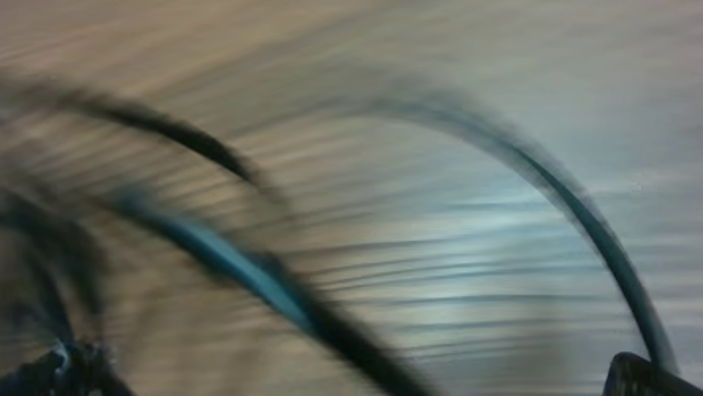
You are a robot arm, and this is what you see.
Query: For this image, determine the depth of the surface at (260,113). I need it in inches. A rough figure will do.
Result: ~9 in.
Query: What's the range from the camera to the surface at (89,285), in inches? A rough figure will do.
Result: ~9 in.
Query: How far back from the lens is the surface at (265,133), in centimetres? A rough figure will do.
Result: ~23 cm.
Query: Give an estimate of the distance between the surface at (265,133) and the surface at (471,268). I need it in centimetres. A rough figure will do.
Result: ~10 cm.
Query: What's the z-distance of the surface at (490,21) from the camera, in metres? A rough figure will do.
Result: ~0.21 m.
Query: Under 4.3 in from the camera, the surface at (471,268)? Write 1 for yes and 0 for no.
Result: 0
